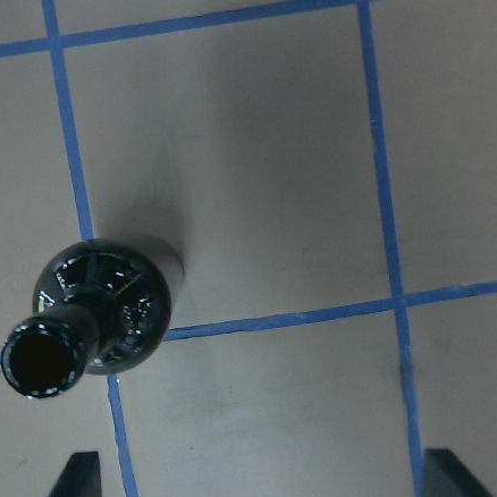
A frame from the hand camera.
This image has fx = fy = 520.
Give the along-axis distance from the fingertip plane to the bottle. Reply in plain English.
The approach-axis offset between the TCP and the bottle is 3.5 inches.
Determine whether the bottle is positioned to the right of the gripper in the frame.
No.
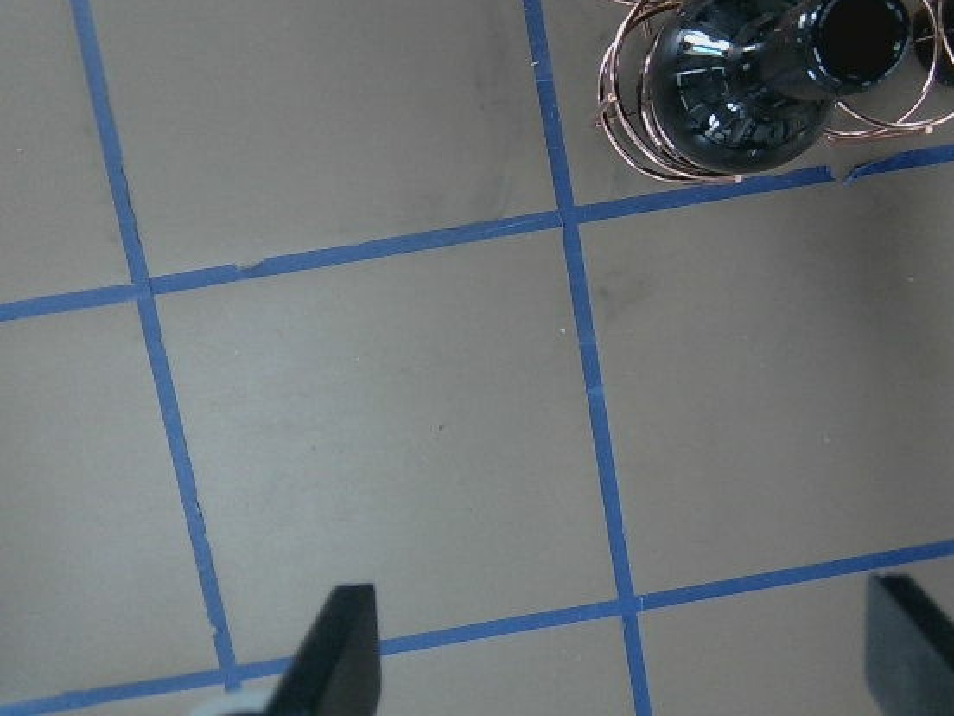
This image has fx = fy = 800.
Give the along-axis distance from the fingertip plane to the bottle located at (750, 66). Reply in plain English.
The approach-axis offset between the TCP and the bottle located at (750, 66) is 4.5 inches.
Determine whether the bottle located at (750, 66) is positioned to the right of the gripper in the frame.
Yes.
